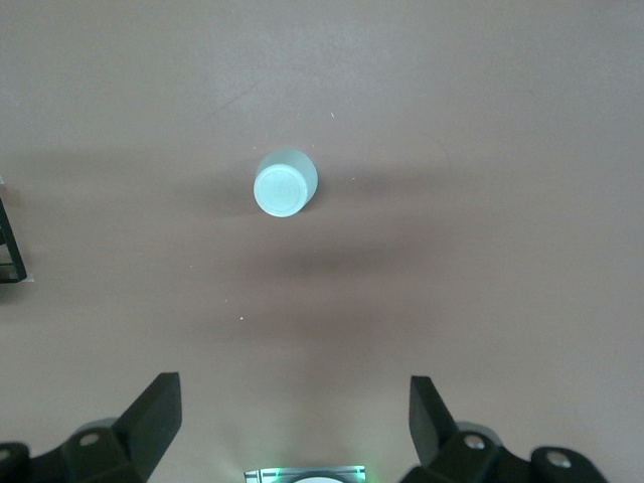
Operator: Is the light blue cup near (287, 175) positioned less than 10 cm from the arm's fingertips? Write 1 for yes and 0 for no.
Robot: 0
